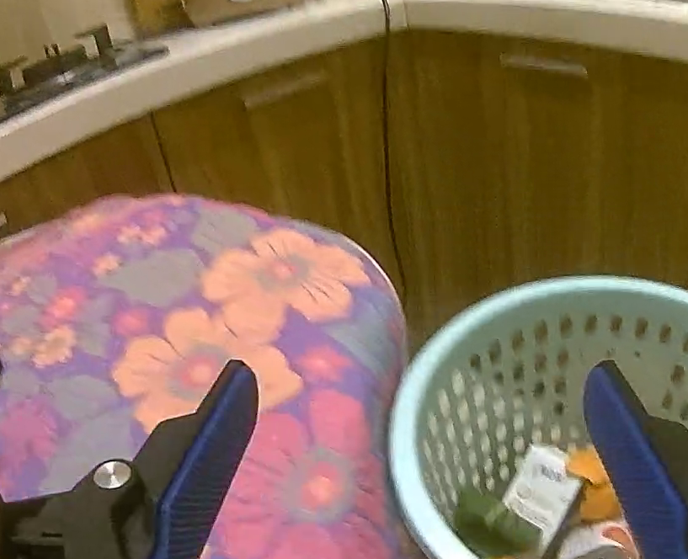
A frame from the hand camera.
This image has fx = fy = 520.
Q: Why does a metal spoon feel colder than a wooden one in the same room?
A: Metal conducts heat away from your hand faster than wood does, so it feels colder even at the same temperature.
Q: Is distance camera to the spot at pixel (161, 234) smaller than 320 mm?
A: no
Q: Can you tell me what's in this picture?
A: A gripper with blue-padded fingers is in a kitchen, in front of a flower-patterned padded surface and a light blue perforated basket holding a few items, with wooden cabinets and a stove behind.
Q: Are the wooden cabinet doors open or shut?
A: The cabinet doors in view are shut.
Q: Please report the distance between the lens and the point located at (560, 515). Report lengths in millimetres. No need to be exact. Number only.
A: 356
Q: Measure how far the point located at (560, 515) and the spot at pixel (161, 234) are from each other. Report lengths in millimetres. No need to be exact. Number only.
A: 406
